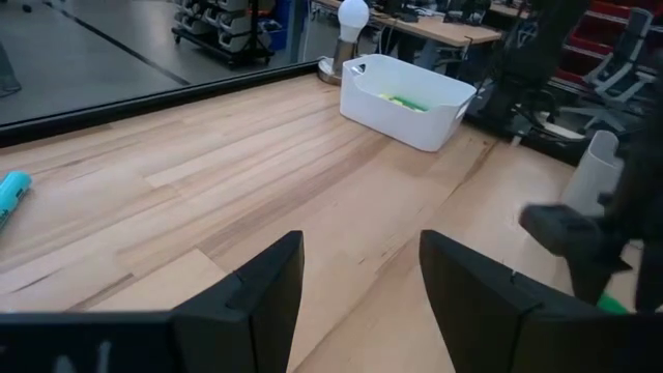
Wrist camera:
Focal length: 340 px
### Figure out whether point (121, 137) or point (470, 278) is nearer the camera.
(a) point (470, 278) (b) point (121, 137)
a

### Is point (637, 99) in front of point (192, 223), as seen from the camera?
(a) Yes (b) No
b

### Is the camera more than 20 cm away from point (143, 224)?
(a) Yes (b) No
a

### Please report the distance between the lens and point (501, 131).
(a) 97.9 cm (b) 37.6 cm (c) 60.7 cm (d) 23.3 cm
c

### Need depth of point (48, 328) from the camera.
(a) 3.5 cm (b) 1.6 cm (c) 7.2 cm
a

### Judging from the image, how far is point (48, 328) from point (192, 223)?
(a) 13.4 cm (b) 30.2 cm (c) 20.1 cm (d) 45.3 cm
b

